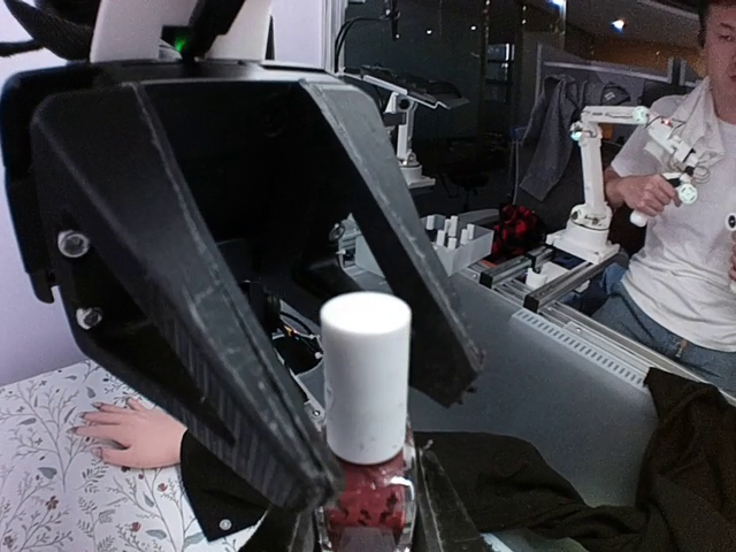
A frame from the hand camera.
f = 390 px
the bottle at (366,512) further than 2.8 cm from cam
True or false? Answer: true
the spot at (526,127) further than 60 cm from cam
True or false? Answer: true
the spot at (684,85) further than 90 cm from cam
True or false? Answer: true
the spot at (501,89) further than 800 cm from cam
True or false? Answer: false
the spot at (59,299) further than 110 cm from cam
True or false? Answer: false
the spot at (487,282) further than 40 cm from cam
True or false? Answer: true
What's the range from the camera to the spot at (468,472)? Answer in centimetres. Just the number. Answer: 31.5
